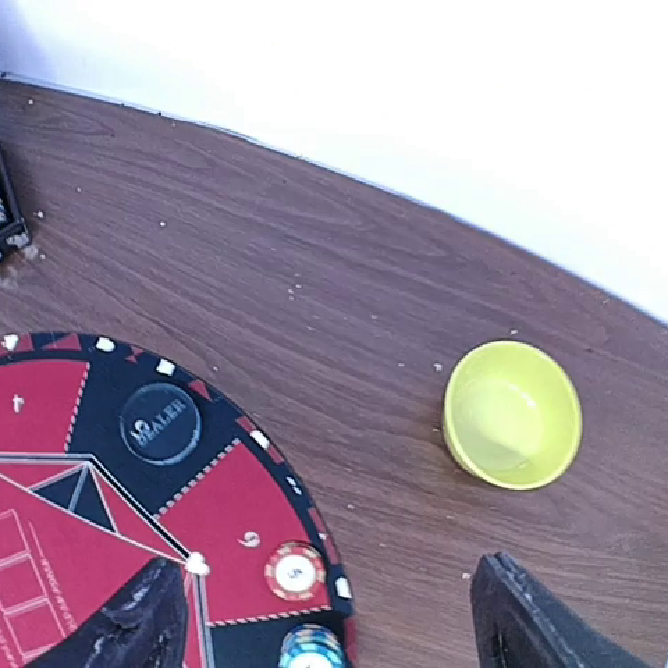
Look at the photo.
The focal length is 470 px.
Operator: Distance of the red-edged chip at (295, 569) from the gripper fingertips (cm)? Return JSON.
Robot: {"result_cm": 24.0}
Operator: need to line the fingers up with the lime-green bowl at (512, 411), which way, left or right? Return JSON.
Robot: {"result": "right"}
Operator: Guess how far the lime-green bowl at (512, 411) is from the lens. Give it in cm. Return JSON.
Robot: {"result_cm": 36.4}
